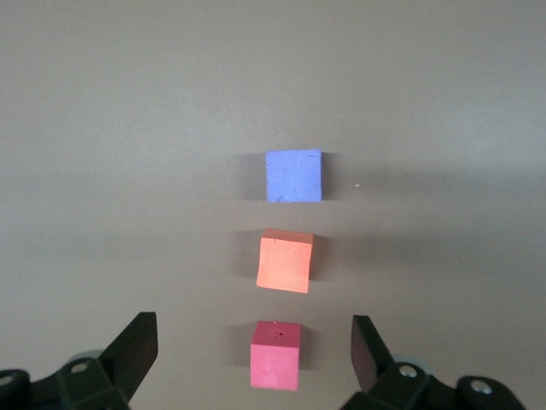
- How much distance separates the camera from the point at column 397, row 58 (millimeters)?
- Roughly 399mm
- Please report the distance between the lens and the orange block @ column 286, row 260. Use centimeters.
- Roughly 38.8cm
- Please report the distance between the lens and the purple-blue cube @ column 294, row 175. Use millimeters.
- Roughly 372mm
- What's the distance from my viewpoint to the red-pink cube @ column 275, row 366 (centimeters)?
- Roughly 41.1cm
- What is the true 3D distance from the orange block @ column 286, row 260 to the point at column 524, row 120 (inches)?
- Roughly 13.1in
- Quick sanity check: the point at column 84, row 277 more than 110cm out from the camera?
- No
